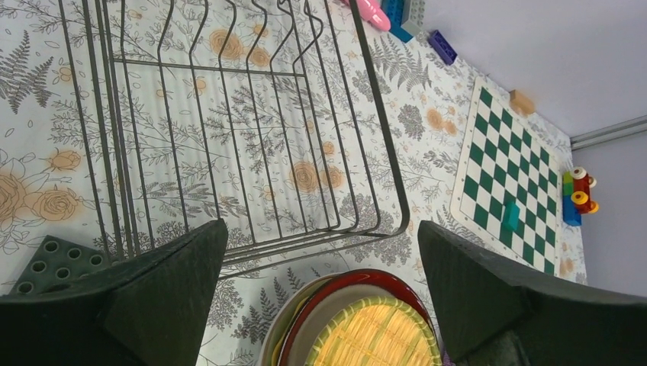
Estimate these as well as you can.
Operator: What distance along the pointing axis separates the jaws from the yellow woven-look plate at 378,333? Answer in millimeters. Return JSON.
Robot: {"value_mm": 16}
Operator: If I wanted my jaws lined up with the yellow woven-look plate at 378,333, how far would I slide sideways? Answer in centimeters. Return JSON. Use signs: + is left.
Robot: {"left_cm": -5.6}
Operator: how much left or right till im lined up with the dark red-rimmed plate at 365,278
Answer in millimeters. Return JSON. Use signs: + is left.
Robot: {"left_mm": -43}
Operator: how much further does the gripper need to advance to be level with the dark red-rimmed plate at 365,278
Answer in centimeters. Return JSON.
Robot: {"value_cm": 6.0}
